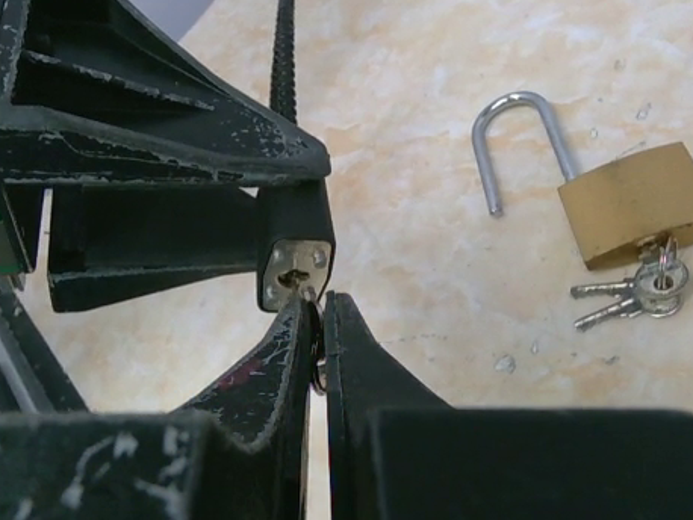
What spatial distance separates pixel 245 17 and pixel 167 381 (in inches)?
14.97

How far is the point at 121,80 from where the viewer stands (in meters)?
0.15

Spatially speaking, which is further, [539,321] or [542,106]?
[542,106]

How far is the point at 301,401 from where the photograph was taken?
8.3 cm

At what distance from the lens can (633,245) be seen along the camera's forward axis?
247 millimetres

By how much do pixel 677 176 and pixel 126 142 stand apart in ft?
0.73

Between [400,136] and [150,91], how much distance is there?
0.24 metres

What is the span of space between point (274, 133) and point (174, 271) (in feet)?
0.17

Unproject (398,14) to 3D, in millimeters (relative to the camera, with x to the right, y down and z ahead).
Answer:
(40, -189, 444)

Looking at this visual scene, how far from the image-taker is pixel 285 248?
152 mm

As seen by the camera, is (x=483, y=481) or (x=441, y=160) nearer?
(x=483, y=481)

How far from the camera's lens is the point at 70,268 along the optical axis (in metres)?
0.17

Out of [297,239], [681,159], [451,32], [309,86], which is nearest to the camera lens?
[297,239]

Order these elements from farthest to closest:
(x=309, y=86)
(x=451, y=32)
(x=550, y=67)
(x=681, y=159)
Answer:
(x=309, y=86)
(x=451, y=32)
(x=550, y=67)
(x=681, y=159)

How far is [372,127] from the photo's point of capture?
0.39 metres

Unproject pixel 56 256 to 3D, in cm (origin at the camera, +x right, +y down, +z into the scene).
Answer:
(-8.5, -0.1, 17.2)

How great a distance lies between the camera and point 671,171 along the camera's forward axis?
0.25 meters

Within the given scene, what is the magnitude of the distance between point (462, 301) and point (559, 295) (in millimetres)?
46

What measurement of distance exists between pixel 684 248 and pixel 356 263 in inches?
6.44

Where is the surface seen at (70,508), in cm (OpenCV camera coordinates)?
(-1.4, 1.3, 3.1)

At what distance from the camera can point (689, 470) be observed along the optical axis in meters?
0.03

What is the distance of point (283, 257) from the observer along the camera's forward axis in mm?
154

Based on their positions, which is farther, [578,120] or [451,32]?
[451,32]
